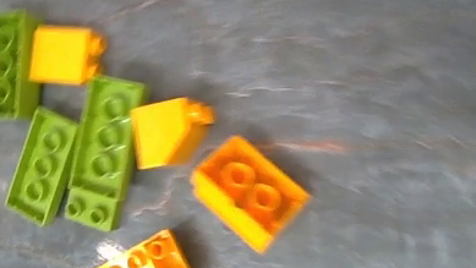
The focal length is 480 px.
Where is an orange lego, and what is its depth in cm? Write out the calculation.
Location: (238, 184)
Opposite edges: (208, 158), (285, 224)
Span in the image = √((285 - 208)² + (224 - 158)²) = 101 px
True span ≈ 4.8 cm
Depth = focal length × true span / span in the image = 480 × 4.8 / 101 = 22.8 cm
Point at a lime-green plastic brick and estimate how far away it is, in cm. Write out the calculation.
Location: (9, 96)
Opposite edges: (8, 11), (8, 119)
Span in the image = 119 - 11 = 108 px
True span ≈ 6.5 cm
Depth = focal length × true span / span in the image = 480 × 6.5 / 108 = 28.9 cm
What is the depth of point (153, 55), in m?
0.28
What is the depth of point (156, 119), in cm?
24.0
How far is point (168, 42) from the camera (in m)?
0.27
